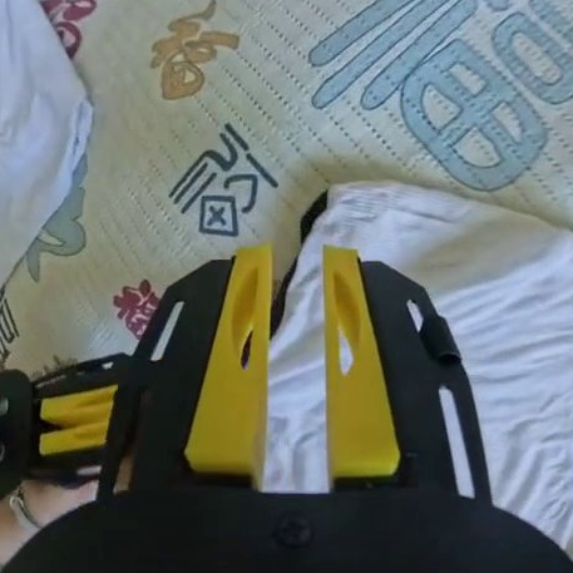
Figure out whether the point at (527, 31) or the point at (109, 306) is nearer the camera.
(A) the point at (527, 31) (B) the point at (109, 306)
(A)
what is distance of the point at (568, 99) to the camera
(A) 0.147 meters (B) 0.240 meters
(A)
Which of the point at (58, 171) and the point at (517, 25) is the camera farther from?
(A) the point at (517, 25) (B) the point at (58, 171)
(B)
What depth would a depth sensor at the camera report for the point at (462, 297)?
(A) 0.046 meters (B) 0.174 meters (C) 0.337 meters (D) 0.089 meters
(B)
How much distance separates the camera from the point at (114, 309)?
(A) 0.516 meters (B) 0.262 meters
(B)
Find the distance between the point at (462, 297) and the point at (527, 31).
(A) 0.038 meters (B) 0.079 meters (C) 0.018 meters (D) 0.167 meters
(D)
